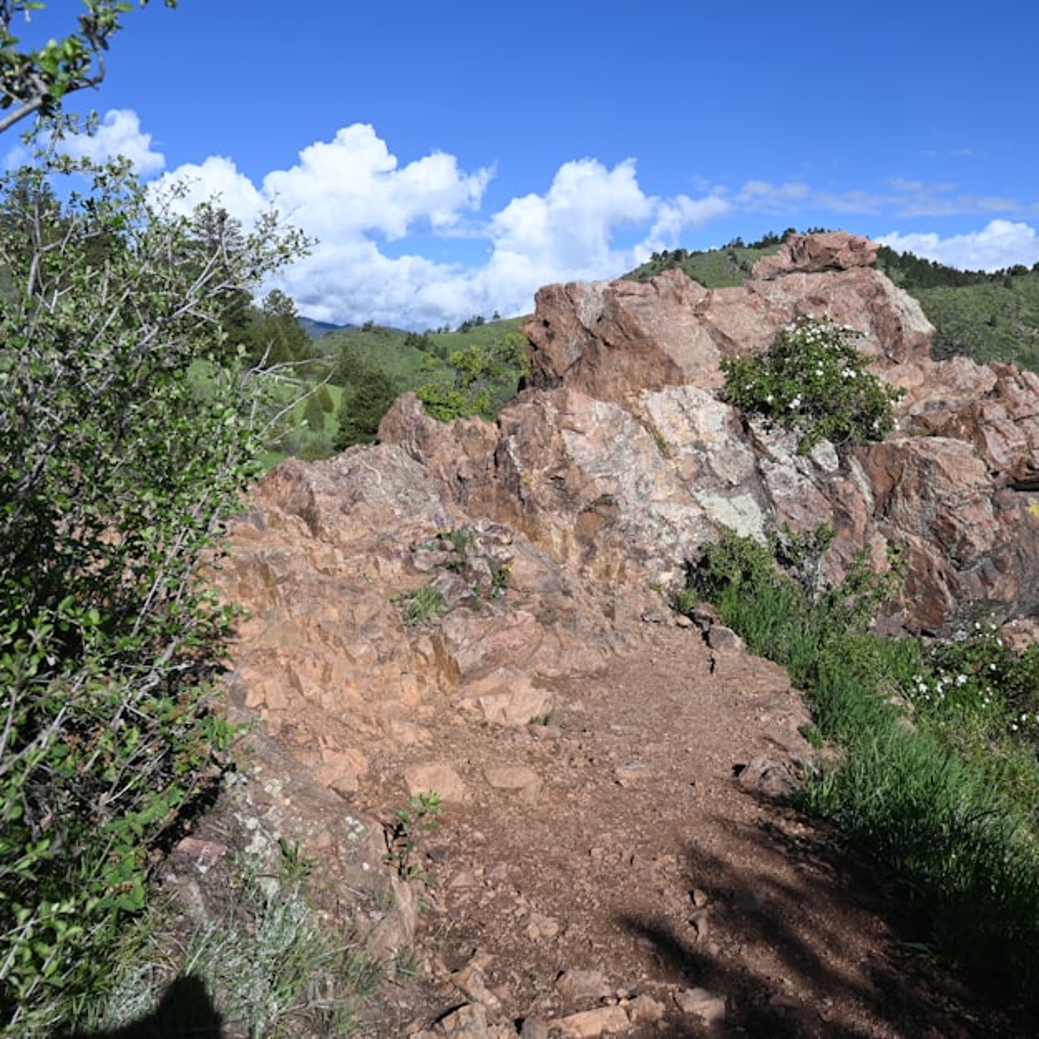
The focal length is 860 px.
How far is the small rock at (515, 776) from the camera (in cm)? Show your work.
Edge pixels: (484, 777), (539, 778)
True span ≈ 36.7 cm
Span in the image = sqrt((539 - 484)^2 + (778 - 777)^2) = 55 px
Distance from the camera = focal length * true span / span in the image = 860 * 36.7 / 55 = 573.9 cm
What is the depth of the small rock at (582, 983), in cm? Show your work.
Edge pixels: (555, 986), (609, 986)
True span ≈ 25.7 cm
Span in the image = 609 - 555 = 54 px
Distance from the camera = focal length * true span / span in the image = 860 * 25.7 / 54 = 409.3 cm
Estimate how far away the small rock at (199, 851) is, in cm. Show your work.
Edge pixels: (177, 842), (220, 860)
True span ≈ 20.6 cm
Span in the image = sqrt((220 - 177)^2 + (860 - 842)^2) = 47 px
Distance from the camera = focal length * true span / span in the image = 860 * 20.6 / 47 = 376.9 cm
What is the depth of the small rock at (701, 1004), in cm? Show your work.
Edge pixels: (676, 995), (725, 1016)
True span ≈ 24.6 cm
Span in the image = sqrt((725 - 676)^2 + (1016 - 995)^2) = 53 px
Distance from the camera = focal length * true span / span in the image = 860 * 24.6 / 53 = 399.2 cm
